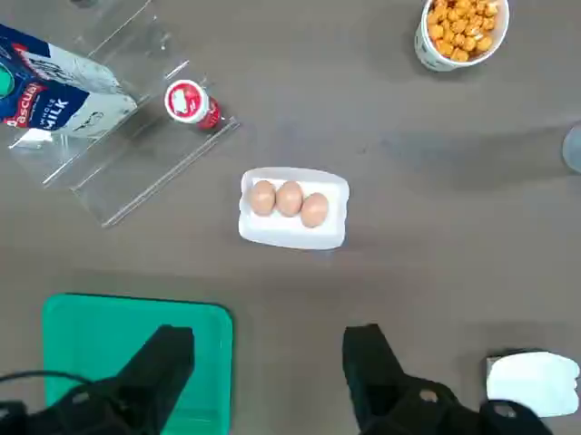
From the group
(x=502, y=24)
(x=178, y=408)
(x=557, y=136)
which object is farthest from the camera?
(x=178, y=408)

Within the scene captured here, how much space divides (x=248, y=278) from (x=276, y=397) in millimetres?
233

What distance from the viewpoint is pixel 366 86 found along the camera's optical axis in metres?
0.558

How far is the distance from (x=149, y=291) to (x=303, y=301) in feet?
0.902

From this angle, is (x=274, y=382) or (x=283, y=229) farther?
(x=274, y=382)

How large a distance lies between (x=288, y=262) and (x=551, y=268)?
17.60 inches

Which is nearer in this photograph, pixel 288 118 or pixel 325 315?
pixel 288 118

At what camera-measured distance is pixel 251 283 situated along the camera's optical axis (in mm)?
614

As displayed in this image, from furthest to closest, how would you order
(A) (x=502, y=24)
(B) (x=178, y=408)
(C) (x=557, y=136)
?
(B) (x=178, y=408) > (C) (x=557, y=136) > (A) (x=502, y=24)

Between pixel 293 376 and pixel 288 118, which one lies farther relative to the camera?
pixel 293 376

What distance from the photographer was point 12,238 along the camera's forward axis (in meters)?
0.618

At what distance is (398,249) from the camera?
23.41 inches

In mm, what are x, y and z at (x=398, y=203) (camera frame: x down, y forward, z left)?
(-30, 584, -176)

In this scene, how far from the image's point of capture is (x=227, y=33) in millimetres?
554

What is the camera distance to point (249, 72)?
0.562m

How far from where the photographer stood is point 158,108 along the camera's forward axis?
57.6cm

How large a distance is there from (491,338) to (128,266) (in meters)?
0.653

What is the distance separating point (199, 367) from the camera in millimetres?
635

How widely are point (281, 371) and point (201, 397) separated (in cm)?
16.0

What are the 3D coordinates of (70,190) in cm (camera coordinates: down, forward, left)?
(-5.3, 60.2, 38.5)

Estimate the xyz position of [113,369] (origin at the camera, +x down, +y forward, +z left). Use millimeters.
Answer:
(275, 645, 333)

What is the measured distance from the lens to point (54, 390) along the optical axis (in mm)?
651

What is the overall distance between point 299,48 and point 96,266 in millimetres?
510
